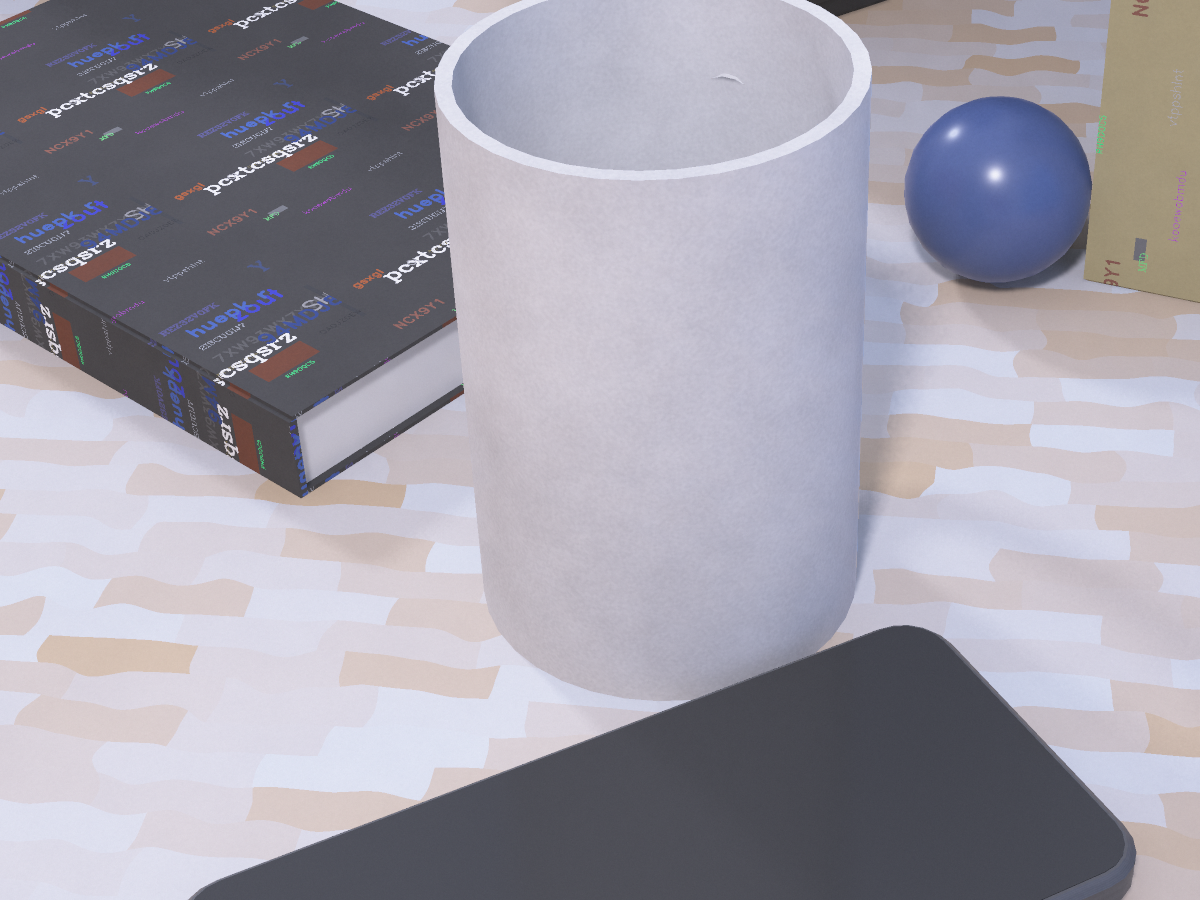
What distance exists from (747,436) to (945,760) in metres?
0.07

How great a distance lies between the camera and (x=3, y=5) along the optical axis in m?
0.67

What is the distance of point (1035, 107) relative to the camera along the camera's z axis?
509mm

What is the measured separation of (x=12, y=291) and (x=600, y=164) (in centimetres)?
16.5

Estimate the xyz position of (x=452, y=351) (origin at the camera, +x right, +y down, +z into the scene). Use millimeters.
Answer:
(-33, -22, 495)

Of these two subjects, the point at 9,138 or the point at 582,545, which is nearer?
the point at 582,545

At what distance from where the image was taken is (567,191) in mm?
356

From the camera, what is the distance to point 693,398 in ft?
1.24

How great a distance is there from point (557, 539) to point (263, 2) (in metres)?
0.27

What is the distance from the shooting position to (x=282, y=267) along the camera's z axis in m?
0.51

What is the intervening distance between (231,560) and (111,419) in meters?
0.06

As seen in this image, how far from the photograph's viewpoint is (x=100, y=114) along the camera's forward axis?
1.871 ft

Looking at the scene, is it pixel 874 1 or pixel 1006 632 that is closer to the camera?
pixel 1006 632

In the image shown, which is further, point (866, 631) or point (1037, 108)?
point (1037, 108)

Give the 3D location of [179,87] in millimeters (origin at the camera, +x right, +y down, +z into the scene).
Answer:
(-109, -94, 580)

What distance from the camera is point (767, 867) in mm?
373

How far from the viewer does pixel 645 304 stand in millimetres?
366

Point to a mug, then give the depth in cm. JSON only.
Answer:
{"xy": [661, 330], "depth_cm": 36.9}
